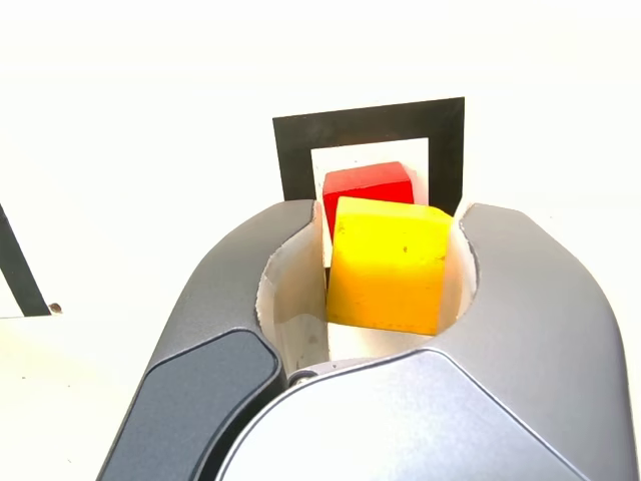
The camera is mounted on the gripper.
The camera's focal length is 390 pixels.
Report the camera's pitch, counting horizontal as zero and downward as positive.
67 degrees
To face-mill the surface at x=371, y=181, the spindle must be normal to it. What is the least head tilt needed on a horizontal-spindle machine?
5 degrees
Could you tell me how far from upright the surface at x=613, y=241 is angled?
90 degrees
